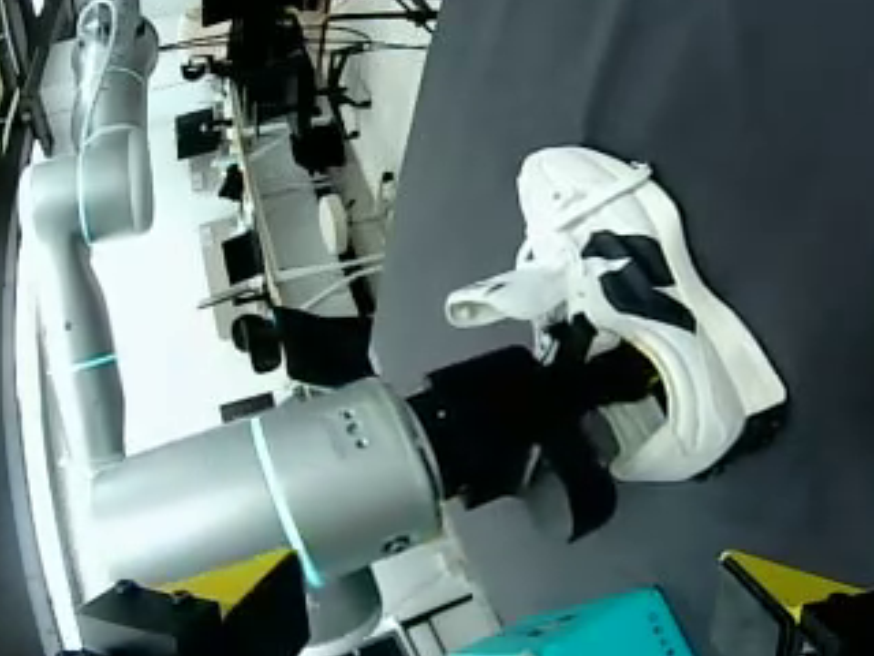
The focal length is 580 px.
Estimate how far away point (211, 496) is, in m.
0.24
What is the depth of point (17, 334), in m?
2.72
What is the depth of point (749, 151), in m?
0.33
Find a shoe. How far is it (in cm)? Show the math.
Position in the image: (604, 255)
Edges: (527, 224), (751, 433)
Size in the image = √((751 − 527)² + (433 − 224)²) = 306 px
Physical size ≈ 22.4 cm
Depth = focal length × physical size / size in the image = 580 × 22.4 / 306 = 42.5 cm
